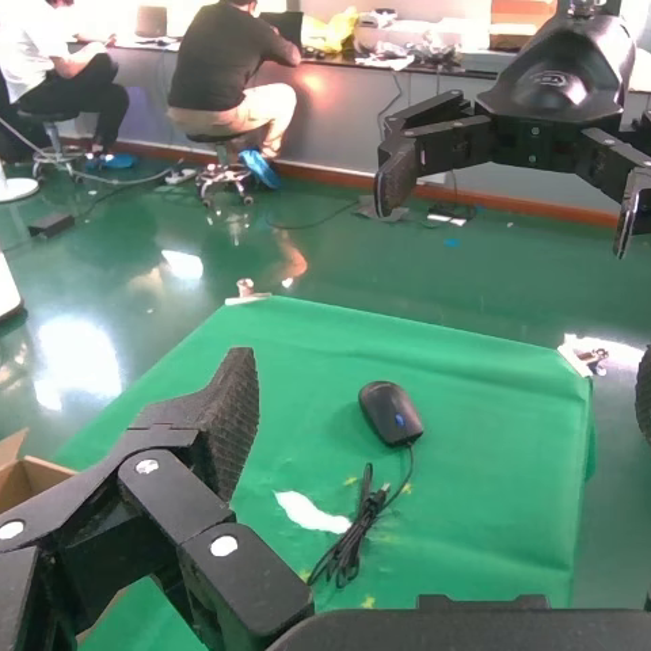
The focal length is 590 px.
Question: What's the minimum gripper opening that fits around the mouse in cm? No need to be exact.
Answer: 6

Question: Range to the mouse in cm? No need to be exact.
Answer: 74

